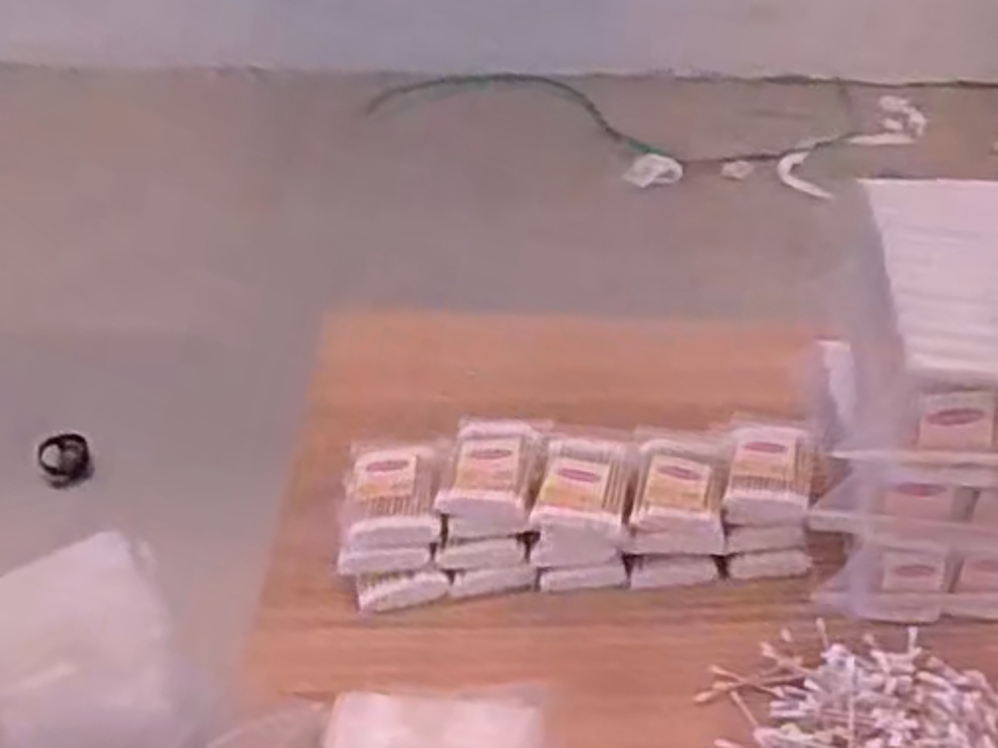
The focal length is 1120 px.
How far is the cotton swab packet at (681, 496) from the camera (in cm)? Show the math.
Edge pixels: (676, 439), (676, 554)
True span ≈ 7.7 cm
Span in the image = 554 - 439 = 115 px
Depth = focal length · true span / span in the image = 1120 · 7.7 / 115 = 75.0 cm
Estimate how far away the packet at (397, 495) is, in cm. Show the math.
Edge pixels: (390, 443), (390, 548)
True span ≈ 6.9 cm
Span in the image = 548 - 443 = 105 px
Depth = focal length · true span / span in the image = 1120 · 6.9 / 105 = 73.6 cm
